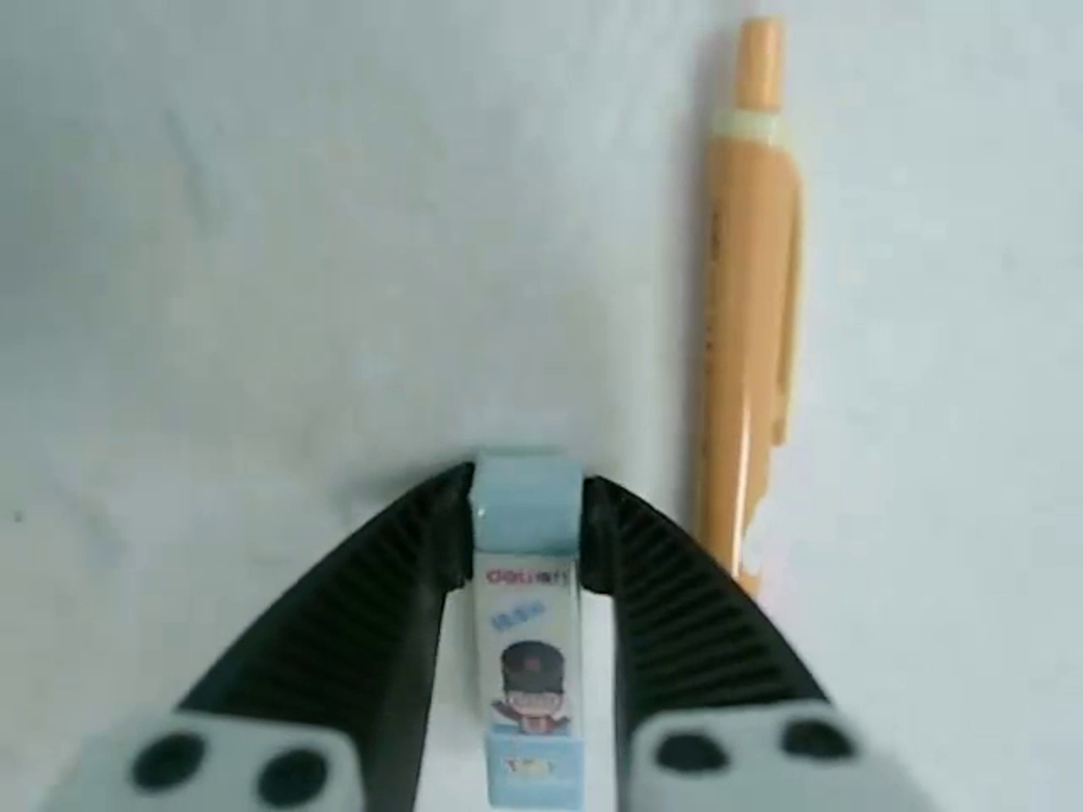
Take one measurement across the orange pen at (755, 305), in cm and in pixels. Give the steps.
Physical size ≈ 1.8 cm
Opposite edges: (702, 304), (798, 307)
Size in pixels = √((798 - 702)² + (307 - 304)²) = 96 px
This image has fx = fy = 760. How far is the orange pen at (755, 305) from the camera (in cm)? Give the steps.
Distance from the camera = focal length × physical size / size in pixels = 760 × 1.8 / 96 = 14.2 cm
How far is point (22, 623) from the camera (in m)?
0.153
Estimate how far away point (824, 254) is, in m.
0.142
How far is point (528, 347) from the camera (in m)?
0.139
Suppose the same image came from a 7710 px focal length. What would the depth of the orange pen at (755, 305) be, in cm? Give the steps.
Distance from the camera = focal length × physical size / size in pixels = 7710 × 1.8 / 96 = 144.6 cm
